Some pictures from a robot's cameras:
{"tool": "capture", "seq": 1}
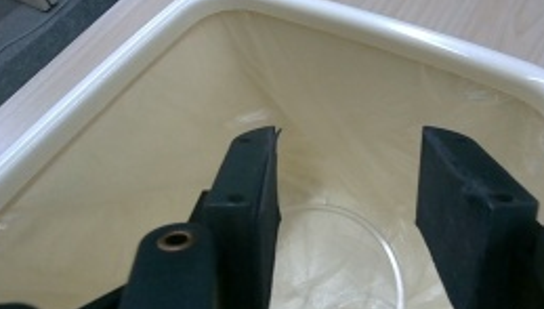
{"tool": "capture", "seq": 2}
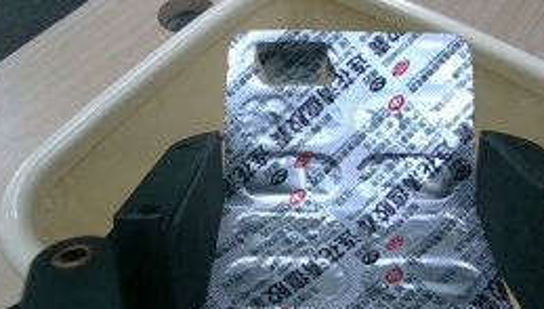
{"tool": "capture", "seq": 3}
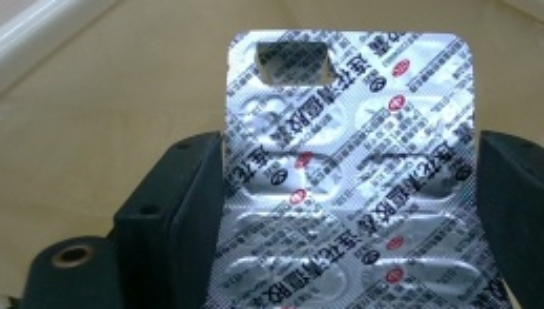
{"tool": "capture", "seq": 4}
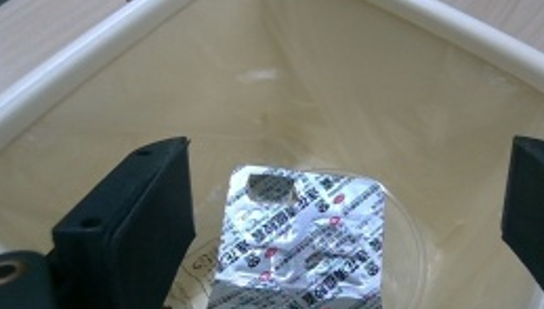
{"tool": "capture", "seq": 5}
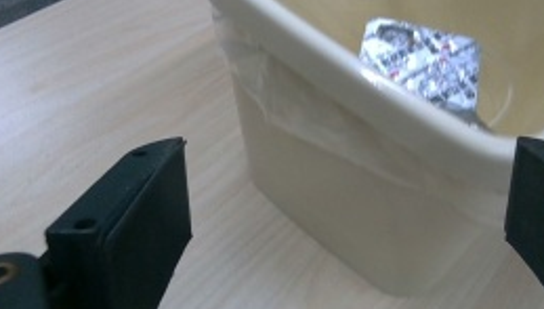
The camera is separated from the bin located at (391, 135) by 147 mm.
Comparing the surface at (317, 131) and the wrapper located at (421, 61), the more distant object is the wrapper located at (421, 61).
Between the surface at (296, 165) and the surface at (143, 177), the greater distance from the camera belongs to the surface at (296, 165).
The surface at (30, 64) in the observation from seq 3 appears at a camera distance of 122 mm.
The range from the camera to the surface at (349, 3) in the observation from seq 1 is 381 mm.
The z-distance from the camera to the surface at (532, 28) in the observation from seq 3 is 135 mm.
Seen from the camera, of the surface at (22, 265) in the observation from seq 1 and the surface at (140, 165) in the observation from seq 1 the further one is the surface at (140, 165) in the observation from seq 1.
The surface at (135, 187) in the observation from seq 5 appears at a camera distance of 80 mm.
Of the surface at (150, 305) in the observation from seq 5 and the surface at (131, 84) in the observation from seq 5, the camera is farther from the surface at (131, 84) in the observation from seq 5.
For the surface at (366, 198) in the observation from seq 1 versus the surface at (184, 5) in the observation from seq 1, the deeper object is the surface at (366, 198) in the observation from seq 1.
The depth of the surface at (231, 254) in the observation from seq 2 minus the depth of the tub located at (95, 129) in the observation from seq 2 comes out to -66 mm.
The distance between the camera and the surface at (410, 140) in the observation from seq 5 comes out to 143 mm.
